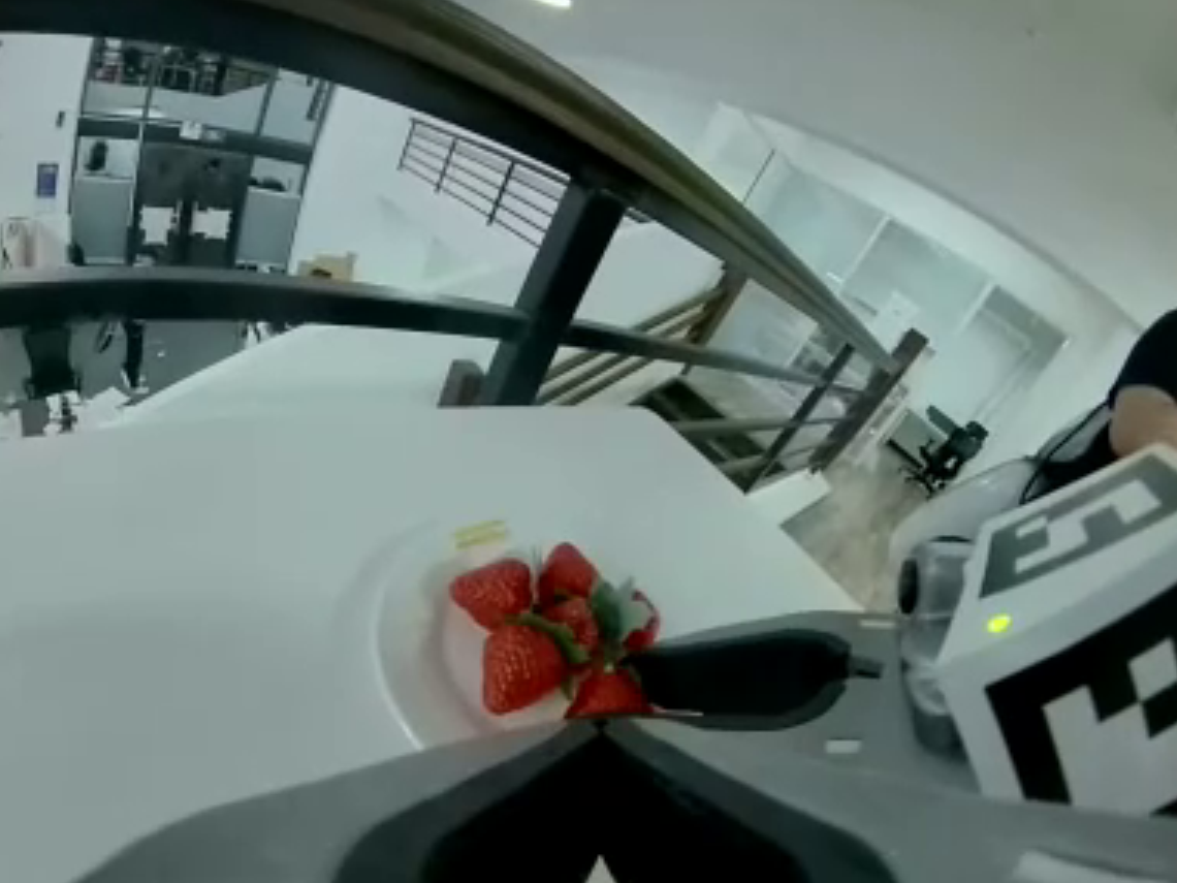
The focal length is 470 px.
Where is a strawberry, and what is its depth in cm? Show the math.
Pixel: (497, 593)
Edge pixels: (462, 609), (531, 574)
Size in pixels = sqrt((531 - 462)**2 + (609 - 574)**2) = 77 px
Actual size ~ 3.3 cm
Distance = focal length * actual size / size in pixels = 470 * 3.3 / 77 = 20.1 cm
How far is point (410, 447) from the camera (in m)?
0.276
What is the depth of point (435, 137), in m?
4.975
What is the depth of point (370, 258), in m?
5.767
